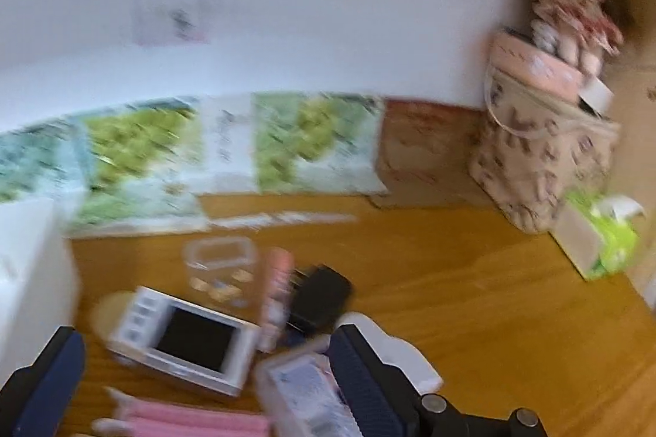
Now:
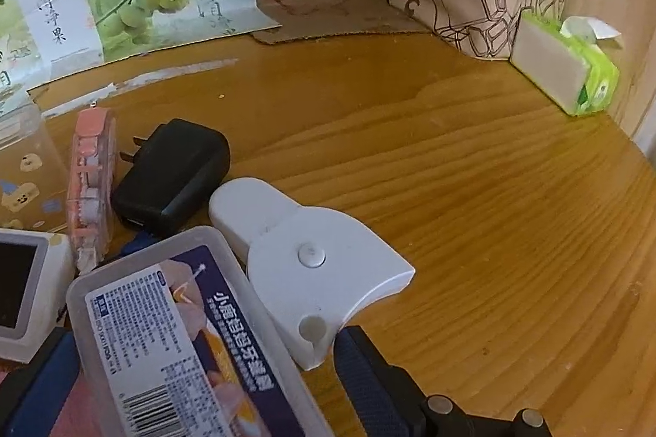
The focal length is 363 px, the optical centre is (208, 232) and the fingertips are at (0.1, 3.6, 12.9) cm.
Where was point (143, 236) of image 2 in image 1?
[296, 335]
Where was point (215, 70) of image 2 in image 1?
[341, 222]
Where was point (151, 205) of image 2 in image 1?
[307, 318]
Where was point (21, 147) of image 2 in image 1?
[242, 266]
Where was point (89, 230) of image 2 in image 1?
[269, 325]
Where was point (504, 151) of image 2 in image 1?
[522, 309]
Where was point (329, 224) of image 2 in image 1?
[401, 347]
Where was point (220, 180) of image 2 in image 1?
[343, 310]
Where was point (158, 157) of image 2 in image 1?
[313, 290]
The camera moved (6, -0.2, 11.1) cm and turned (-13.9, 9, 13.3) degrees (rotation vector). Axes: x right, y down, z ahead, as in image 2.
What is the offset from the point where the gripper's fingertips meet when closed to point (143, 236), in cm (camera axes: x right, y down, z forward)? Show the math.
Match in image 1: (296, 335)
Lens distortion: too large to triangulate
Depth by eye ≈ 15.6 cm
Right of the camera = (x − centre x) × depth ÷ focal length = (143 − 208) × 15.6 ÷ 363 = -2.8 cm
Down from the camera = (y − centre y) × depth ÷ focal length = (236 − 232) × 15.6 ÷ 363 = 0.2 cm
Offset = (right, down, depth) − fingertips = (-2.8, 0.2, 15.6) − (0.1, 3.6, 12.9) = (-2.9, -3.4, 2.7) cm
Would closing now pinch that exact spot? no
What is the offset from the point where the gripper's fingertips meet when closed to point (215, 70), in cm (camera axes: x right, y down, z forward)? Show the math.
Match in image 1: (341, 222)
Lens distortion: too large to triangulate
Depth by eye ≈ 24.8 cm
Right of the camera ≈ 0.5 cm
Down from the camera ≈ -12.0 cm
Offset = (right, down, depth) − fingertips = (0.5, -12.0, 24.8) − (0.1, 3.6, 12.9) = (0.4, -15.6, 11.9) cm
Would closing now pinch that exact spot? no
